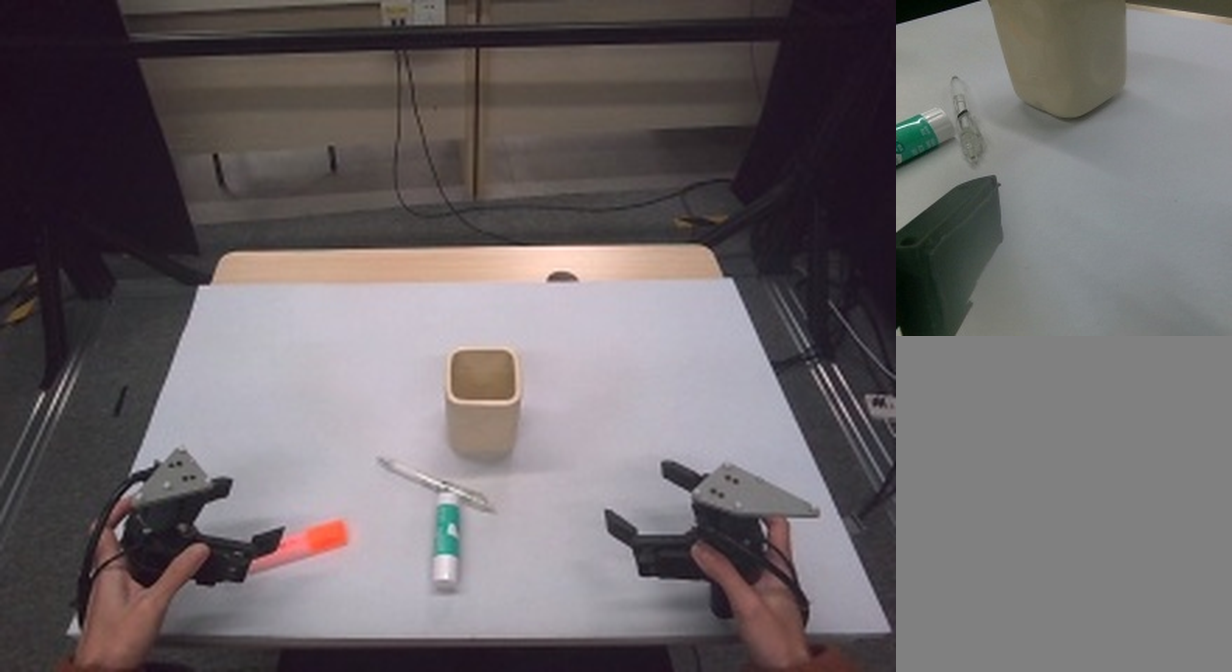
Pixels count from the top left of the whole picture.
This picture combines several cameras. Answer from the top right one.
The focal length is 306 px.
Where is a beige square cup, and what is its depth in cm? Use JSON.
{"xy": [1060, 52], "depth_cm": 20.1}
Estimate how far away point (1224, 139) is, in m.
0.217
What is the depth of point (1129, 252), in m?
0.153
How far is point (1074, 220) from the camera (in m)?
0.170
